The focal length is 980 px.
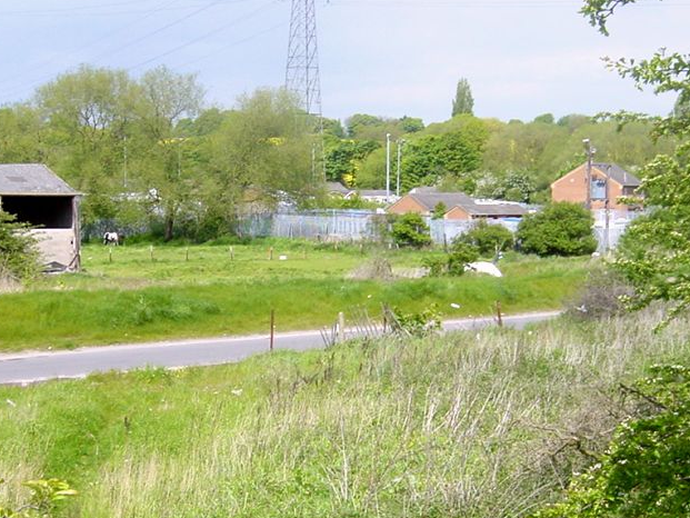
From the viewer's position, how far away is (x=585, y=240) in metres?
44.7

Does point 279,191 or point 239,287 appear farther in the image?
point 279,191

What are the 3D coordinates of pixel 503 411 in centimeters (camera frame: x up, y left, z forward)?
(-162, -168, 1032)

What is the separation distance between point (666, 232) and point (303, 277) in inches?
1011

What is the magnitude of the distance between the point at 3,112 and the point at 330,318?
49000 millimetres

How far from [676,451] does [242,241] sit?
187 feet

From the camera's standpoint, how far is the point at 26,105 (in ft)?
222

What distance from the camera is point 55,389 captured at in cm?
1548

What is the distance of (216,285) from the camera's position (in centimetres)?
2695

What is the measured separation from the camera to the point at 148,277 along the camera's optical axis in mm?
34467

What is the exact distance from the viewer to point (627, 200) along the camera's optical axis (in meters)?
8.79

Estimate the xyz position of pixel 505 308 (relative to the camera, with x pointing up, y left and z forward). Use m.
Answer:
(-1.45, -4.68, 28.60)

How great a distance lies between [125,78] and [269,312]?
4608 cm

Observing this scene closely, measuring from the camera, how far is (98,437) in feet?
41.4

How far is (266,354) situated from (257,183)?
45.4 meters

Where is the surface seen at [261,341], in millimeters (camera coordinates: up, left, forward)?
(-1907, 1919, 22484)

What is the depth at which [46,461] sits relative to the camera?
11237 millimetres

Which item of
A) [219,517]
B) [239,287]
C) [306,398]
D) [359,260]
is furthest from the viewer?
[359,260]

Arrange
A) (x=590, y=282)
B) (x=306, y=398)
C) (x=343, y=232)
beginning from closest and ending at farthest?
(x=306, y=398)
(x=590, y=282)
(x=343, y=232)

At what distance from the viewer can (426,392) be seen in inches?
439

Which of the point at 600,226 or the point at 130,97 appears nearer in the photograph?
the point at 600,226

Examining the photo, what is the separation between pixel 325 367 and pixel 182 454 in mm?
3903

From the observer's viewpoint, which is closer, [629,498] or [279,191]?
[629,498]
